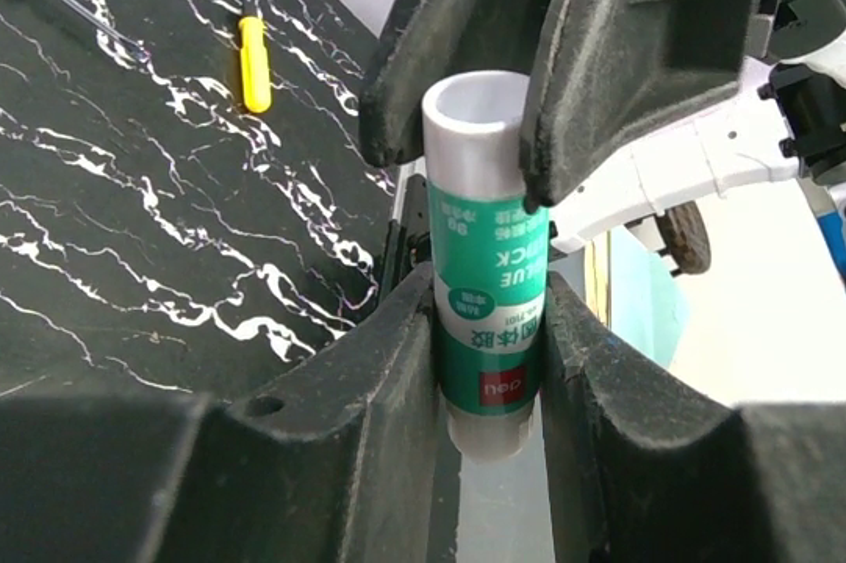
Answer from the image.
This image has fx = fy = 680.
<question>Could you estimate how far the glue stick @ (490, 238) is from the camera in inches?</question>
<answer>about 4.1 inches</answer>
<question>How wide does the glue stick @ (490, 238) measure in inches?</question>
<answer>about 0.7 inches</answer>
